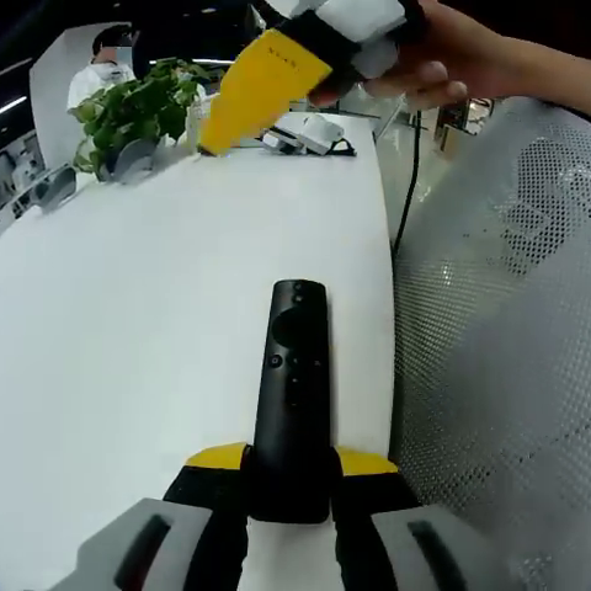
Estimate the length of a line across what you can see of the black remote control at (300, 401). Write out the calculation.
Real span ≈ 3.4 cm
Edge pixels: (259, 401), (330, 401)
Apparent span = 330 - 259 = 71 px
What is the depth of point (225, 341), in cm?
16.4
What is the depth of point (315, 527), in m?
0.090
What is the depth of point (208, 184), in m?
0.345
